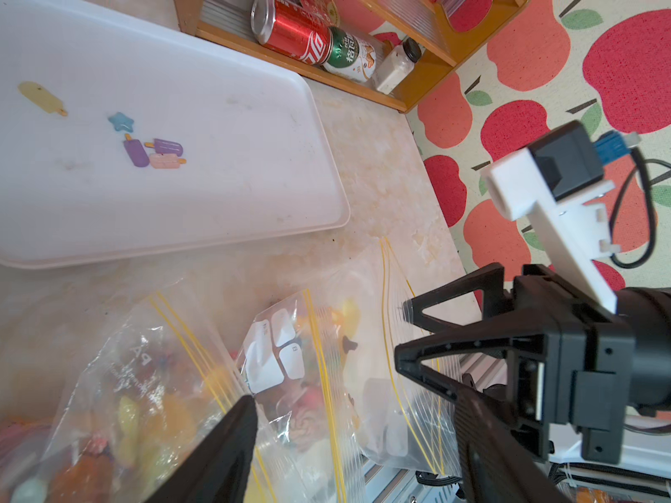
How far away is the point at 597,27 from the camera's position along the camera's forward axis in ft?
1.562

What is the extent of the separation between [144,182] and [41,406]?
19.2cm

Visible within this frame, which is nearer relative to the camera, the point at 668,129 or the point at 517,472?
the point at 517,472

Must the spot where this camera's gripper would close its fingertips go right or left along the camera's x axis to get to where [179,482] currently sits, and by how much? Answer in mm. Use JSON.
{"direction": "left", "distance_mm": 40}

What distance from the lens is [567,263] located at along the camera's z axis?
13.2 centimetres

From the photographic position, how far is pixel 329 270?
0.413 metres

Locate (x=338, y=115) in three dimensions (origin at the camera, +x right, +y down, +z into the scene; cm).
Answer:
(0.7, -24.6, 53.8)

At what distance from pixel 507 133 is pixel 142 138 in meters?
0.676

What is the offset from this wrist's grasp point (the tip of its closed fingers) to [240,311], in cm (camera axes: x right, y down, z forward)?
(-11.1, 1.3, 22.5)

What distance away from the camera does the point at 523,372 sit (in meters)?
0.125

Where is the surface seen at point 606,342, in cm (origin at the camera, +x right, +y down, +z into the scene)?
(11.1, 3.5, 10.9)

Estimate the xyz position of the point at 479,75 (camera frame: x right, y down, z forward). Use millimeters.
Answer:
(340, -387, 633)

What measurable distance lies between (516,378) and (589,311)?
1.80 inches

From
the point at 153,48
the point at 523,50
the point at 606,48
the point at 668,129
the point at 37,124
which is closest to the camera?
the point at 37,124

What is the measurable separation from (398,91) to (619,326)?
0.662 meters

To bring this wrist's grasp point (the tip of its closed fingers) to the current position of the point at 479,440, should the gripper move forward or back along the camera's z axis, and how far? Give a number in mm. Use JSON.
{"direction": "back", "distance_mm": 21}

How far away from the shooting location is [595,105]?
49.1 cm

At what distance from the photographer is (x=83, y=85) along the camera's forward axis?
11.65 inches

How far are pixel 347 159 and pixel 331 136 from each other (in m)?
0.048

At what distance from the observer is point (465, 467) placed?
3.37 inches

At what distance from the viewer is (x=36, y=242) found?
24.3cm

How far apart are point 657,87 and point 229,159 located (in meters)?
0.690

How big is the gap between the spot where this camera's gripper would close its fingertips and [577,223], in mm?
128

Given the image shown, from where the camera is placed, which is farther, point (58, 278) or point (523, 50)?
point (523, 50)

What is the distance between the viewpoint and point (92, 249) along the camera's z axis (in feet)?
0.859

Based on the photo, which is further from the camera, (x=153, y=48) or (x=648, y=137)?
(x=648, y=137)

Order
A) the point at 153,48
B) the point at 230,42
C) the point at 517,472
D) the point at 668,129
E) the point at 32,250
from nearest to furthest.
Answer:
1. the point at 517,472
2. the point at 32,250
3. the point at 153,48
4. the point at 230,42
5. the point at 668,129
